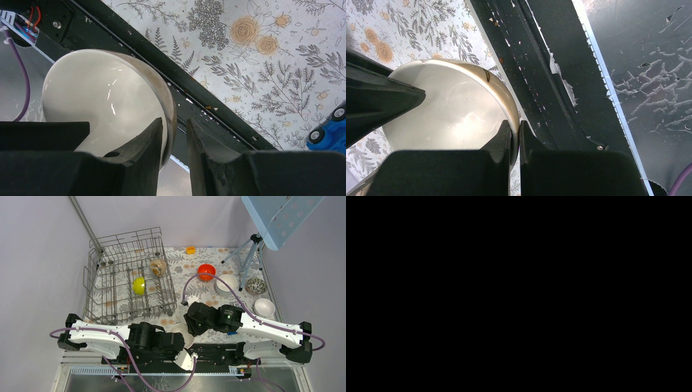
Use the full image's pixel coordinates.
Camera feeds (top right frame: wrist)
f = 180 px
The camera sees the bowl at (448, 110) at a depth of 0.181 m.
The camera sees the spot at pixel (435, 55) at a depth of 0.350 m.
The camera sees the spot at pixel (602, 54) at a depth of 0.263 m.
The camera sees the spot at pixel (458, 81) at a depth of 0.166 m.
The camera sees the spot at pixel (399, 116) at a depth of 0.154 m.
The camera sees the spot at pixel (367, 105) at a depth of 0.112 m.
